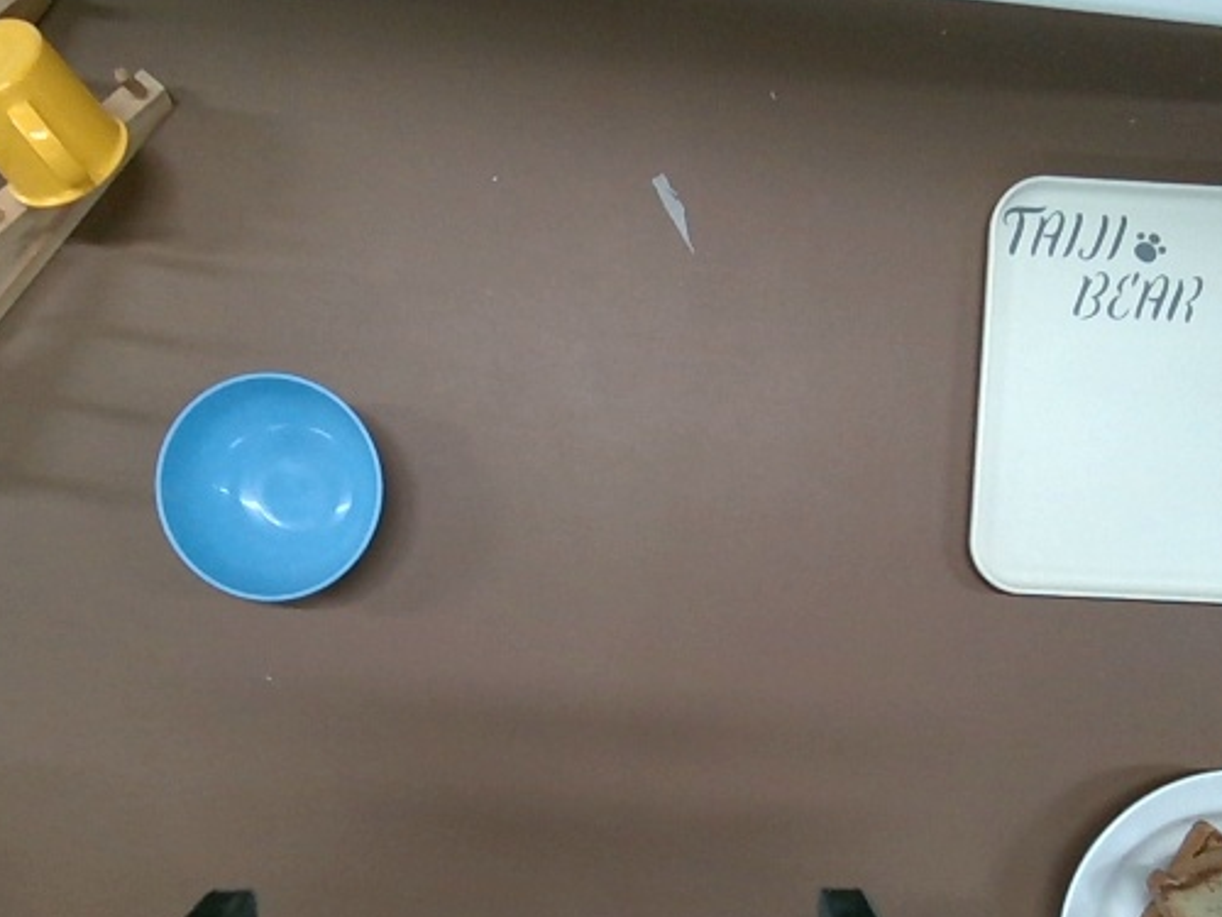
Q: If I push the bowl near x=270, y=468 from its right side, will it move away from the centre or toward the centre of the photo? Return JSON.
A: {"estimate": "away from the centre"}
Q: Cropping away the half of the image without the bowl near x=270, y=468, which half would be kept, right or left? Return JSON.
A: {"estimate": "left"}
